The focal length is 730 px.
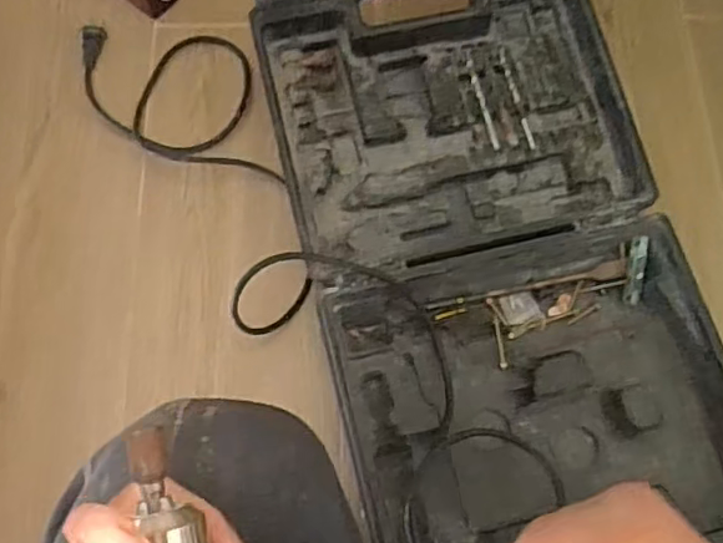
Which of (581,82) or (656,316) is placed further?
(581,82)

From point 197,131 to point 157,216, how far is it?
103mm

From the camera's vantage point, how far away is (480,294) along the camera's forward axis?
69.7 centimetres

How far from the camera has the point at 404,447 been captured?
0.644 meters

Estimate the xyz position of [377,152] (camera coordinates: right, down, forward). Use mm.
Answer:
(16, -123, 757)

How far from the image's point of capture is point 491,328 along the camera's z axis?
698 millimetres

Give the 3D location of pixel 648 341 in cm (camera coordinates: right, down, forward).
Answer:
(27.0, 6.6, 68.6)

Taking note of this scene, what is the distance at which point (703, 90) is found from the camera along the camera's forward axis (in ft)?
2.628

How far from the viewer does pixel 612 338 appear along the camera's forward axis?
27.29 inches

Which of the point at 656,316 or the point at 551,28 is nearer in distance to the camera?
the point at 656,316

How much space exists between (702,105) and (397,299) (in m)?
0.406

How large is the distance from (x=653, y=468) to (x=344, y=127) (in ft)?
1.444

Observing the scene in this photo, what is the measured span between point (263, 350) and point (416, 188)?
219mm

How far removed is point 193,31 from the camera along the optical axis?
83.3 centimetres

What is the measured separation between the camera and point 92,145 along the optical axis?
2.566 ft

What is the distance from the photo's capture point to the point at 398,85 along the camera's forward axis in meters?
0.770

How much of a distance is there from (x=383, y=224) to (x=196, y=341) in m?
0.214

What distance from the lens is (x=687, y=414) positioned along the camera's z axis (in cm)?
66.8

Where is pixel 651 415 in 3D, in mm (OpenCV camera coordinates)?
(255, 126, 643)

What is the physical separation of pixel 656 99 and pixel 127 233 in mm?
589

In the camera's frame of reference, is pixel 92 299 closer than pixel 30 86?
Yes
